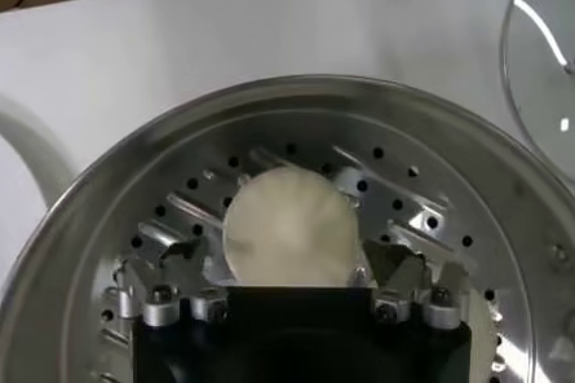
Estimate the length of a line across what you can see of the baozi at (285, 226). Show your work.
True span ≈ 7.7 cm
Opposite edges: (222, 226), (357, 226)
Span in the image = 357 - 222 = 135 px
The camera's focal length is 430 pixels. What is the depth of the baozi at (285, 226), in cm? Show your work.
Distance = focal length × true span / span in the image = 430 × 7.7 / 135 = 24.5 cm
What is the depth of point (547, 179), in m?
0.194
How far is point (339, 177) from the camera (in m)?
0.258
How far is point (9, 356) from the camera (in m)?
0.193
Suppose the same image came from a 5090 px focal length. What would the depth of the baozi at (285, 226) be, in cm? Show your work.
Distance = focal length × true span / span in the image = 5090 × 7.7 / 135 = 290.3 cm
